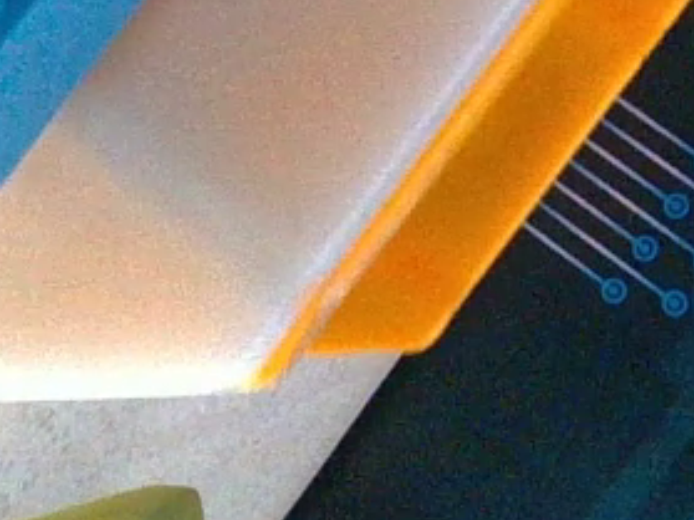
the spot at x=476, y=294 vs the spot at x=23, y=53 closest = the spot at x=23, y=53
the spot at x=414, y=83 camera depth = 14 centimetres
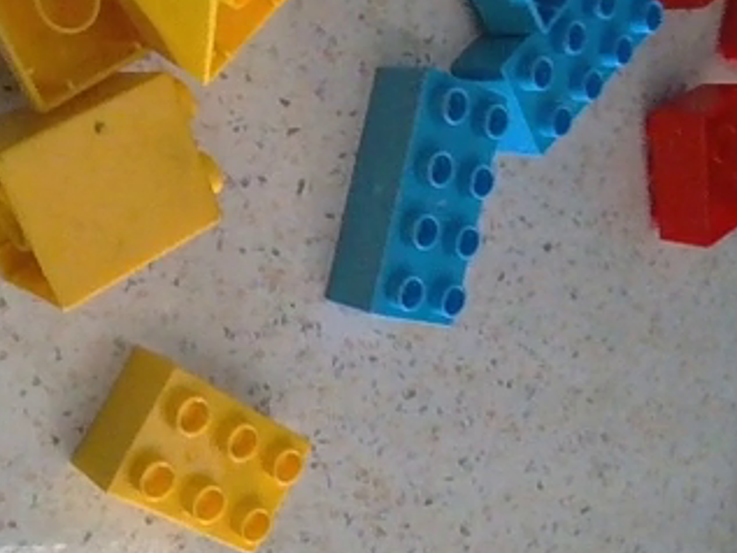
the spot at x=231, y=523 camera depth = 21 centimetres
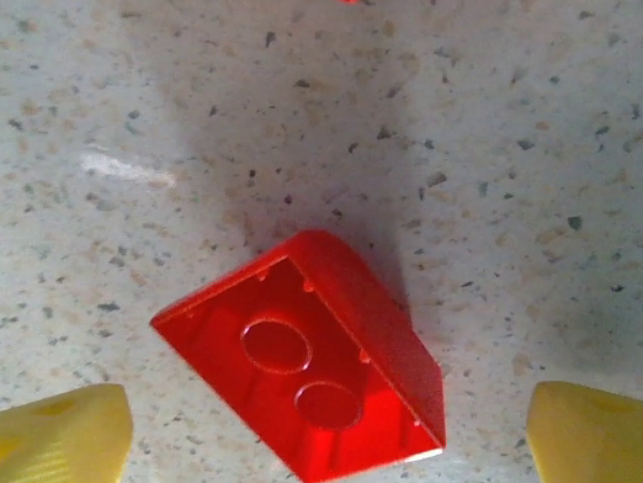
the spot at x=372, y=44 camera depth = 8 centimetres
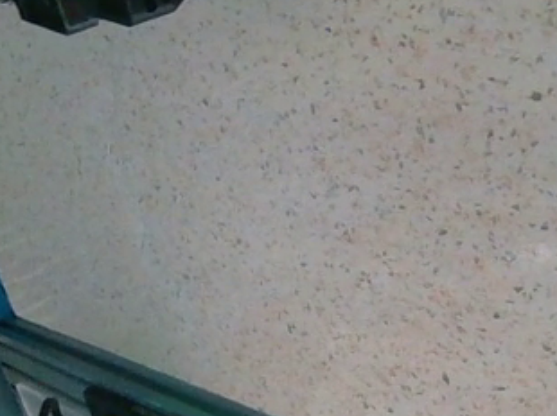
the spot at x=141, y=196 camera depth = 44 centimetres
